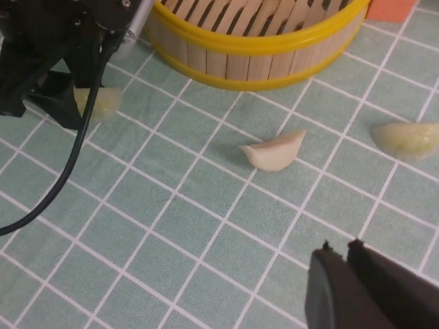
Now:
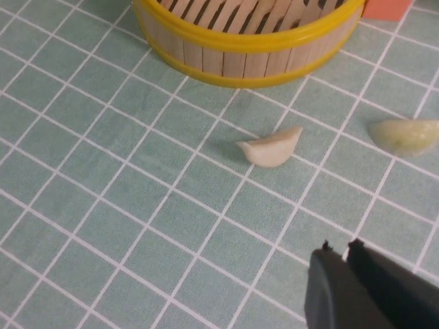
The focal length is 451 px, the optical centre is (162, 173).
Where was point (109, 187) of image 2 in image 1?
[113, 191]
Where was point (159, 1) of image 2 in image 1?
[163, 3]
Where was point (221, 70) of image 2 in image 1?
[225, 72]
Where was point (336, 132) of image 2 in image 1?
[340, 135]
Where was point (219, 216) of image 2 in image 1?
[222, 220]
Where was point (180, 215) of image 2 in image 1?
[183, 219]
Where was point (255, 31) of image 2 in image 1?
[258, 33]
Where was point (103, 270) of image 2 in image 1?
[105, 276]
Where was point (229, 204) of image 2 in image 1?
[232, 208]
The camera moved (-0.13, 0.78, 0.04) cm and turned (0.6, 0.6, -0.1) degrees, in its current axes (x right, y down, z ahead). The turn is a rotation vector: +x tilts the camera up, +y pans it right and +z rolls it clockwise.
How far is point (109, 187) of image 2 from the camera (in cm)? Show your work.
In image 1: (113, 191)
Lens distortion: small
With the camera's turn undone = (113, 191) rotated by (-0.6, -0.6, 0.1) degrees = (108, 196)
Shift in y = 196 − 187 = 9 px, too small to triangulate
Estimated depth ≈ 39.0 cm
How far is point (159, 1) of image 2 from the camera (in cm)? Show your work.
In image 1: (163, 3)
Lens distortion: small
With the camera's turn undone = (163, 3) rotated by (-0.6, -0.6, 0.1) degrees = (159, 8)
Shift in y = 8 − 1 = 7 px, too small to triangulate
Estimated depth ≈ 44.0 cm
